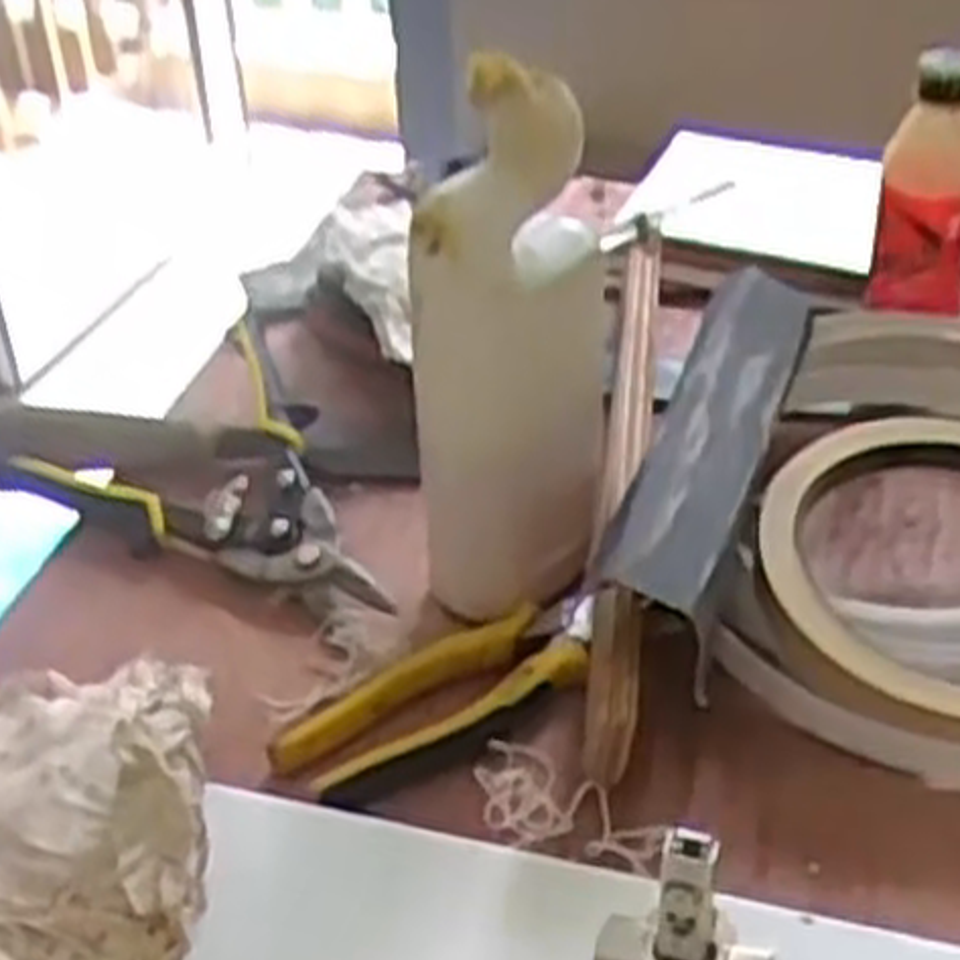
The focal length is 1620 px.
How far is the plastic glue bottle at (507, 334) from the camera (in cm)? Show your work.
Edge pixels: (489, 49), (521, 605)
Actual span ≈ 24.9 cm
Span in pixels = √((521 - 489)² + (605 - 49)²) = 557 px
Depth = focal length · actual span / span in pixels = 1620 · 24.9 / 557 = 72.4 cm
